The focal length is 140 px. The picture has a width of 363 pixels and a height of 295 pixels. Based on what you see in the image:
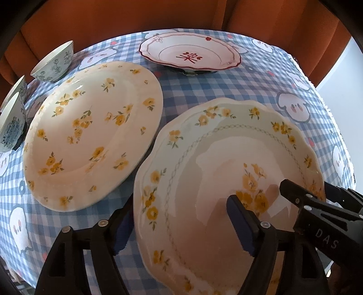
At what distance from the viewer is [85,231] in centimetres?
6.3

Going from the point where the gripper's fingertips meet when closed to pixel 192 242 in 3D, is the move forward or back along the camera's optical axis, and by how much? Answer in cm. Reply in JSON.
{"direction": "back", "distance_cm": 2.6}

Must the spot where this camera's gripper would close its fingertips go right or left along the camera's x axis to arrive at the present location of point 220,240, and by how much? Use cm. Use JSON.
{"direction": "right", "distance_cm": 3.5}

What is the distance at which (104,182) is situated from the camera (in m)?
0.095

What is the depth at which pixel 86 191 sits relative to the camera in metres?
0.091

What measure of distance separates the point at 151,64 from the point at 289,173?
0.898 feet

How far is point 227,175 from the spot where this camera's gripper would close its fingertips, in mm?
48

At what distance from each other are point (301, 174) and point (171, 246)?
0.167 m

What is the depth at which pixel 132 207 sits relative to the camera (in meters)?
0.090

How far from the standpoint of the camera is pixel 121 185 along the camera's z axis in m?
0.129

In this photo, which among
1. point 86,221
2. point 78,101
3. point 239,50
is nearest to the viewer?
point 86,221

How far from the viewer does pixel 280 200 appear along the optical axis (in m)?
0.125

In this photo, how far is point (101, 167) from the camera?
3.95 inches

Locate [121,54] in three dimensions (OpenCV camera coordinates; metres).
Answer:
(-0.134, -0.227, 0.220)

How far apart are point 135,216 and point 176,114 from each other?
0.124 meters

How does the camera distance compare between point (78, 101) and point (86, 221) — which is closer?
point (86, 221)

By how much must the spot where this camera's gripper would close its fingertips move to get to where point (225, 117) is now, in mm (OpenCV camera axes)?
(44, -78, 4)

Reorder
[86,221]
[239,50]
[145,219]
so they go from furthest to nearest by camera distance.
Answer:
[239,50] > [86,221] > [145,219]

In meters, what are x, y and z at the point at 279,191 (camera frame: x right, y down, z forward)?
(0.111, 0.038, 0.129)

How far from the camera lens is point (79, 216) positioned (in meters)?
0.111

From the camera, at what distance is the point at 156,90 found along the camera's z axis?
0.431ft

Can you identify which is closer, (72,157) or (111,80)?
(72,157)

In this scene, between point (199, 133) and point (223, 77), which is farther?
point (223, 77)

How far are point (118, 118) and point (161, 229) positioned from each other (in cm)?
12.4

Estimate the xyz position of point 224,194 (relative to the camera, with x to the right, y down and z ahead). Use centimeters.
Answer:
(4.0, 3.4, 12.6)

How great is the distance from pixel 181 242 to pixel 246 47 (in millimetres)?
482

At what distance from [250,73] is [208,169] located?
236 mm
